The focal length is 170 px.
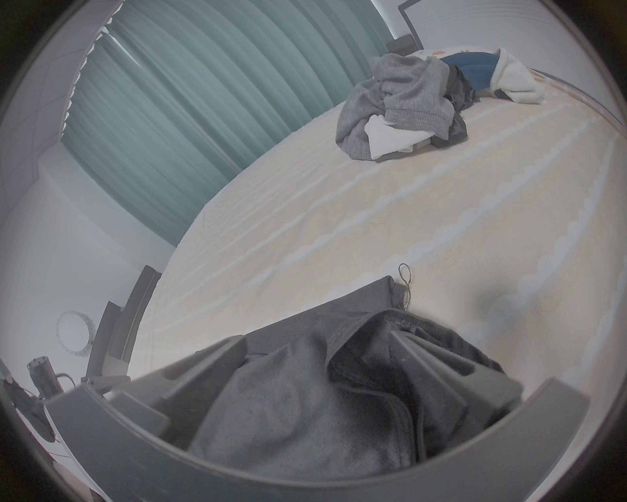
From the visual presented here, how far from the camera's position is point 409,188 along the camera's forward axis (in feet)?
0.564

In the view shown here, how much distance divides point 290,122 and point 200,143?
0.821 meters

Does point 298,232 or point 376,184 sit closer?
point 376,184

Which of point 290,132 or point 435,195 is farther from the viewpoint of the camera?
point 290,132

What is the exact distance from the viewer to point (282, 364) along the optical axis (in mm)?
122

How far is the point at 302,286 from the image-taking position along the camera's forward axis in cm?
17.9

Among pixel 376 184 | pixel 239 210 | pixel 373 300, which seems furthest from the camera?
pixel 239 210

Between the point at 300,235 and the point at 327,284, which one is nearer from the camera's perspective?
the point at 327,284

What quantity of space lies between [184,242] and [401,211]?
3.608ft

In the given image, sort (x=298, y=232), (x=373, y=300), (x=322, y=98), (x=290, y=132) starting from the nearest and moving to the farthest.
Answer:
(x=373, y=300) < (x=298, y=232) < (x=322, y=98) < (x=290, y=132)

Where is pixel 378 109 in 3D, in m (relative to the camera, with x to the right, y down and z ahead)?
(0.109, -0.238, 0.221)

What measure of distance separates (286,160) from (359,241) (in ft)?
1.654

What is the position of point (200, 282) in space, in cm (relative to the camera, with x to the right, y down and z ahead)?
(-27.3, 7.4, 35.9)

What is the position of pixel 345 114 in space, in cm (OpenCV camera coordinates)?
(6.2, -26.8, 27.2)

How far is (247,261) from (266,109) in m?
1.381

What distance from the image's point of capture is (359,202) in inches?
8.10

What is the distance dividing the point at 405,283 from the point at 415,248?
0.033 m

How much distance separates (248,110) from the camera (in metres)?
1.035

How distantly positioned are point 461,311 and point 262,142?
62.72 inches

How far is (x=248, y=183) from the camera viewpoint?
2.224ft

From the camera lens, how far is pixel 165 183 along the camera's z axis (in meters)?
1.353

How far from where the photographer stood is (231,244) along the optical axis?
36.8 centimetres

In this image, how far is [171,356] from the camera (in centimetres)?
26.2
